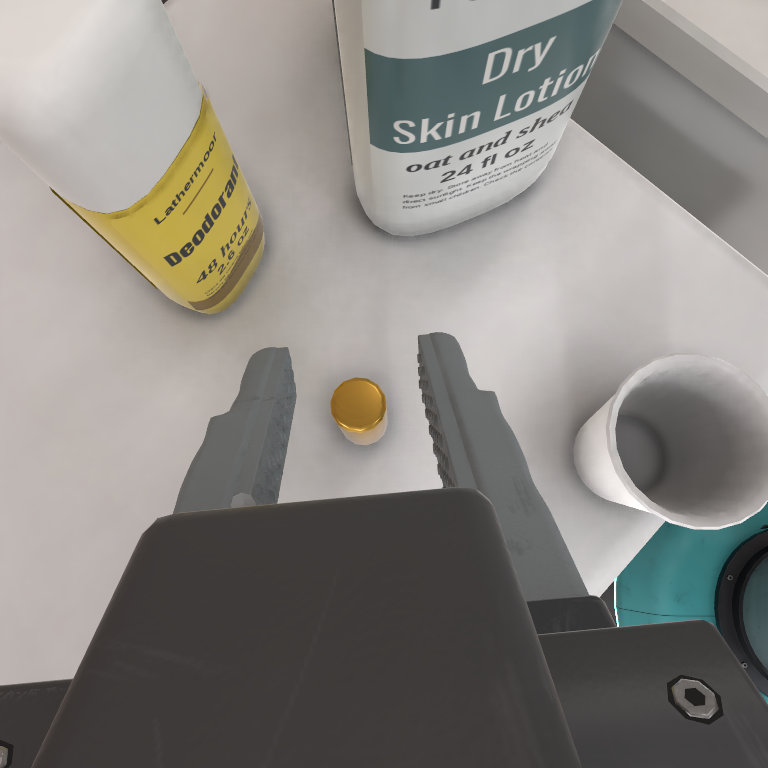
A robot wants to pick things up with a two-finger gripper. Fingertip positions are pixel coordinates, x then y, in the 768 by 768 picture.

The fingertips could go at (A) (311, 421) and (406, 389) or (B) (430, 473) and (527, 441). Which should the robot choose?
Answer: A

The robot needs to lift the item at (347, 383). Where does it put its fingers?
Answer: [[313, 435], [413, 402]]

